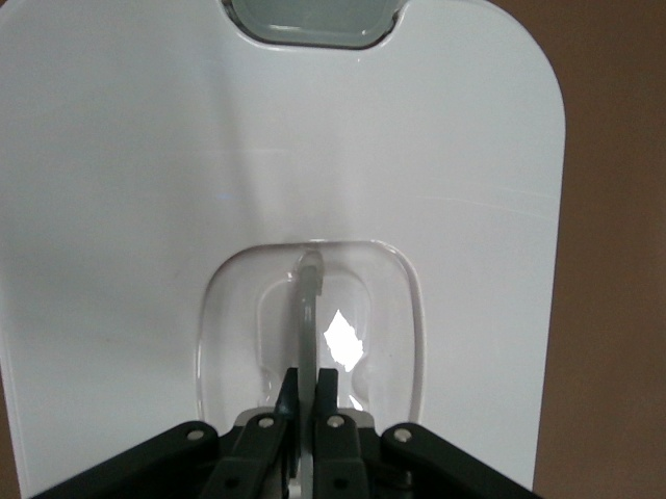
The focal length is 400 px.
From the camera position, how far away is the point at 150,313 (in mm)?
160

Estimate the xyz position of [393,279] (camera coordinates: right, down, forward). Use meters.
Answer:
(0.027, 0.012, 0.187)

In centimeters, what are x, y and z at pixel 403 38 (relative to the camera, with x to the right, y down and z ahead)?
(2.7, -8.7, 16.2)

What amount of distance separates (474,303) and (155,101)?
16.3cm

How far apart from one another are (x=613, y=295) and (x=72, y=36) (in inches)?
18.36

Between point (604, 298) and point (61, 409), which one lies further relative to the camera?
point (604, 298)

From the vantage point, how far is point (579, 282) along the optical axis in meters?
0.388

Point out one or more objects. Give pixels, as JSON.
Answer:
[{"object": "clear handle", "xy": [308, 301]}]

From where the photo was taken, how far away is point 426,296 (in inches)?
7.52

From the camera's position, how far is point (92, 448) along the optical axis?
167 millimetres

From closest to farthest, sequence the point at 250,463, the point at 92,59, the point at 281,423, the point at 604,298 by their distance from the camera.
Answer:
1. the point at 250,463
2. the point at 281,423
3. the point at 92,59
4. the point at 604,298

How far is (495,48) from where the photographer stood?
171mm

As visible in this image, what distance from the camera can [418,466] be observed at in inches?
3.91

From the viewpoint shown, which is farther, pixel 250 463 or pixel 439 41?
pixel 439 41

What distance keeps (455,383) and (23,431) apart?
0.189 metres

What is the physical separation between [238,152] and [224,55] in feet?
0.114

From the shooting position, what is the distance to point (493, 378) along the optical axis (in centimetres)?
20.4

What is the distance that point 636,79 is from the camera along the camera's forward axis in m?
0.367
